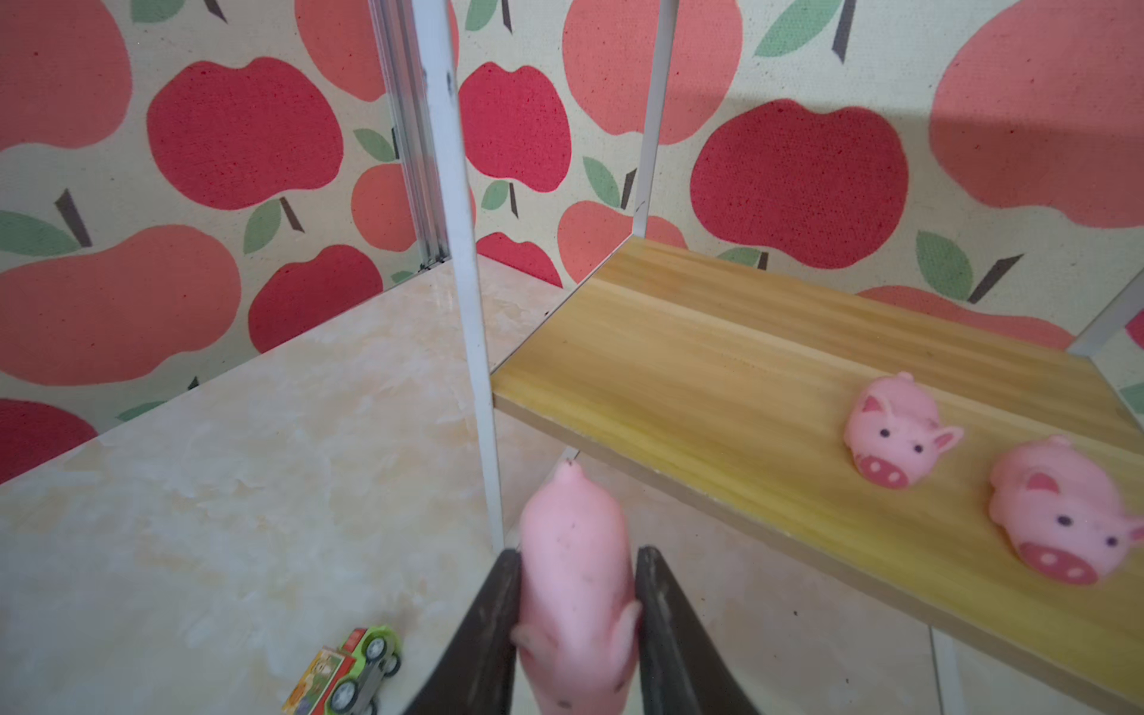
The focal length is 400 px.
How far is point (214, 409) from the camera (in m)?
0.389
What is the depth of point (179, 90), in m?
0.377
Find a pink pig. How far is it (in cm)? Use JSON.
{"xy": [574, 634], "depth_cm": 7.6}
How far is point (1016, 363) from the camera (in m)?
0.233
